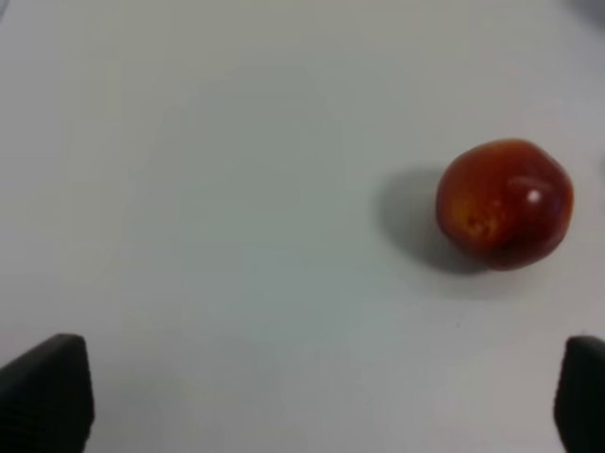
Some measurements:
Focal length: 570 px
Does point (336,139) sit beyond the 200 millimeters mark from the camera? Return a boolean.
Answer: True
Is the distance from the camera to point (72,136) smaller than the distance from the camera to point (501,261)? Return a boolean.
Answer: False
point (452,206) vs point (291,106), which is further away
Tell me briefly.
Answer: Looks like point (291,106).
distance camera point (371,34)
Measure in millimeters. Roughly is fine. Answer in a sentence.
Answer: Its depth is about 452 millimeters.
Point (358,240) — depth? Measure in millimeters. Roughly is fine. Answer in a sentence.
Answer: The camera is 368 millimeters from point (358,240).
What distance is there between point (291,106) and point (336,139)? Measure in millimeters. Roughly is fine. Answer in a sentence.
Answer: The distance is about 43 millimeters.
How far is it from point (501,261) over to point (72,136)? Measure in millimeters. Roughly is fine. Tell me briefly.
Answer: roughly 294 millimeters
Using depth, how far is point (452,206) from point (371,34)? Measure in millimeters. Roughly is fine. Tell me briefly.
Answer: roughly 190 millimeters
